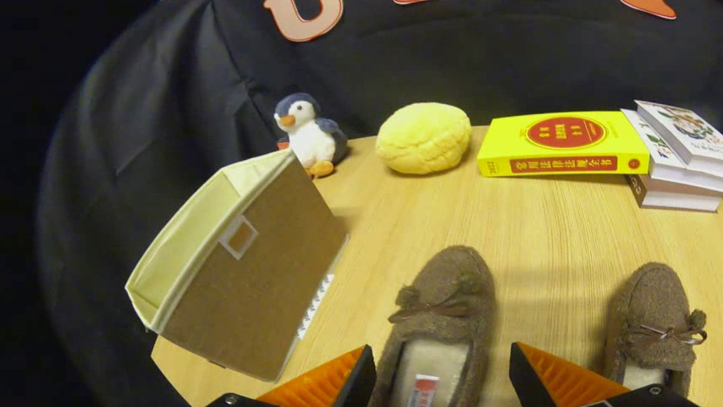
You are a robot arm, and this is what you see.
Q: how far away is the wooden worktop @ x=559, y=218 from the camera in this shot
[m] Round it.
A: 0.28m
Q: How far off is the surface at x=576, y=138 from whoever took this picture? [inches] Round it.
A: 13in
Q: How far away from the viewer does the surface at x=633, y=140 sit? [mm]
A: 247mm
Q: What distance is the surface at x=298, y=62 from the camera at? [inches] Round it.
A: 32in
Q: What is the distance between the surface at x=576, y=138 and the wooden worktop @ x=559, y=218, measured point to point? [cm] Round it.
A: 16cm
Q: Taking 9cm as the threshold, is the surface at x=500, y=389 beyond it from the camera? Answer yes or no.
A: yes
